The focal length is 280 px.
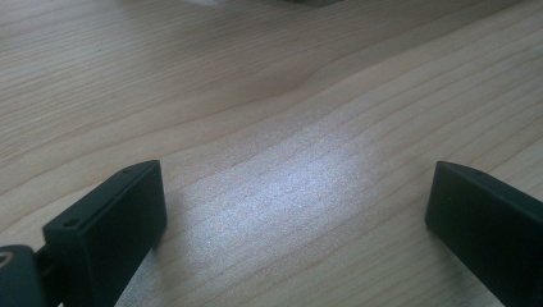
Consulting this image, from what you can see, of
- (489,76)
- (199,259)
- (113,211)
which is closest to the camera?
(113,211)

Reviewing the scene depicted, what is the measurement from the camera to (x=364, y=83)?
0.151m

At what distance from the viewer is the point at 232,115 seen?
0.467 feet

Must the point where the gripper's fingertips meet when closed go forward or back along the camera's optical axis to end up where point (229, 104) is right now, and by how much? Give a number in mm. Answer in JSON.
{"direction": "forward", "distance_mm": 32}

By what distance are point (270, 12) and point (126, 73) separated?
3.87 inches

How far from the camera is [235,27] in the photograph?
175 mm

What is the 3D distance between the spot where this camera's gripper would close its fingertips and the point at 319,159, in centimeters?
2.3

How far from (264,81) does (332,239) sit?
8.9 cm

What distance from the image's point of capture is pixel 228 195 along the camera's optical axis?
0.123 meters

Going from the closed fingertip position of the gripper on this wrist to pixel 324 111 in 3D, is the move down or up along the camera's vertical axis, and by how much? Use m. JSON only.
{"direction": "up", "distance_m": 0.029}

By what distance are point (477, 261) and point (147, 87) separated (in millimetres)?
160

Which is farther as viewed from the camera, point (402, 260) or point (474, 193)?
point (402, 260)

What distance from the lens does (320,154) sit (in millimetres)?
132

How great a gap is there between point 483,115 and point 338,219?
95 millimetres

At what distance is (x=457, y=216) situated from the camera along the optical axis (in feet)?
0.265

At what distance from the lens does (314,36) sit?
6.65 inches

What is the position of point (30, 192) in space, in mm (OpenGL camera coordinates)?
(-110, -18, -126)

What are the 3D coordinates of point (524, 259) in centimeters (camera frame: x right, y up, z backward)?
(5.7, -2.3, -6.2)

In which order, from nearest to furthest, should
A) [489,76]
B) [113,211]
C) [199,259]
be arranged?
[113,211] → [199,259] → [489,76]

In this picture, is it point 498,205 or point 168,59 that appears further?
point 168,59

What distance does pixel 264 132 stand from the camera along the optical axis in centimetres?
13.8

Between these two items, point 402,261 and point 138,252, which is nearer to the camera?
point 138,252

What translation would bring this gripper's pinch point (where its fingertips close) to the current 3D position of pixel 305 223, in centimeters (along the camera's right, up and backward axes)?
(0.5, -2.2, -0.5)

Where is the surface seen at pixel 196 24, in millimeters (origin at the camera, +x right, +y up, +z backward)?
(-48, 83, -177)

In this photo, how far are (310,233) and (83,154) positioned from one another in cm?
11.3

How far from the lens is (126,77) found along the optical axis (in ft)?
0.511

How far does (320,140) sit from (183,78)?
0.272 feet
